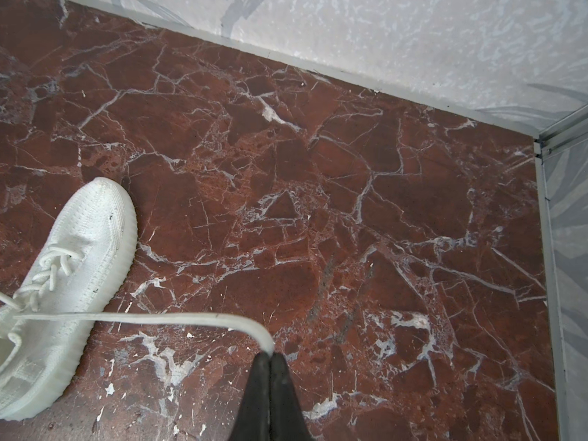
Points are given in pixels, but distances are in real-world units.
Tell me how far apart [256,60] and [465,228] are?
0.407 metres

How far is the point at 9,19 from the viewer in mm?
353

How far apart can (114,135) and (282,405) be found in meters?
0.401

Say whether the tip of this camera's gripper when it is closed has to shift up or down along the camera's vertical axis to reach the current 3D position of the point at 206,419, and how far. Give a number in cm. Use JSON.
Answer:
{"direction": "down", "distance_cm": 15.2}

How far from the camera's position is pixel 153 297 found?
0.925 feet

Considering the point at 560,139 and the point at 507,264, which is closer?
the point at 507,264

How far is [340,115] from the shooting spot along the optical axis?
1.350ft

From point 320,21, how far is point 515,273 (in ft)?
1.481

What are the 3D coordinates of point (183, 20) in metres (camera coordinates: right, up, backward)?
(-0.199, 0.334, -0.426)

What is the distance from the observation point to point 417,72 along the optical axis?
1.480 feet

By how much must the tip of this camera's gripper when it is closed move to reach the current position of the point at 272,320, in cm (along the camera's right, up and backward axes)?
(-1.5, -6.3, -20.9)

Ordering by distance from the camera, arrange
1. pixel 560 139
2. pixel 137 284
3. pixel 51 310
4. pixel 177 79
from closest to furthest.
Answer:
1. pixel 51 310
2. pixel 137 284
3. pixel 177 79
4. pixel 560 139

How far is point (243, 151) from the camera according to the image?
1.185 ft

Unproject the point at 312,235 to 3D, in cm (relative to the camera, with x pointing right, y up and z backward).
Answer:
(2.2, -2.0, -34.4)

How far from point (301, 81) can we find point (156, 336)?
408 mm

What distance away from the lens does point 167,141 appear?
34.3cm

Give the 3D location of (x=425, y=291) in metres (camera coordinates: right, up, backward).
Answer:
(0.172, -0.089, -0.352)

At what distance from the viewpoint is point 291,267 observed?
0.326 metres

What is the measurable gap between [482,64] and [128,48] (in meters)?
0.562

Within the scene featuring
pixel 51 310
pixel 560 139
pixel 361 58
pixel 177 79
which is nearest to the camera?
pixel 51 310

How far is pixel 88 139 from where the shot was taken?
32.2cm

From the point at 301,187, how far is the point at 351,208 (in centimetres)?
7.7

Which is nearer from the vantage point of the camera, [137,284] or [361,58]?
[137,284]

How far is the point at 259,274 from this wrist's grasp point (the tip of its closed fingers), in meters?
0.225

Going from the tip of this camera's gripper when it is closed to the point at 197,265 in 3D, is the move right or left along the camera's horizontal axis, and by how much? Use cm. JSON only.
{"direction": "left", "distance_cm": 11.1}

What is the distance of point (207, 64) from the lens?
1.295 ft

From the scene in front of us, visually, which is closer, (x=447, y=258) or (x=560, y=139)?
(x=447, y=258)
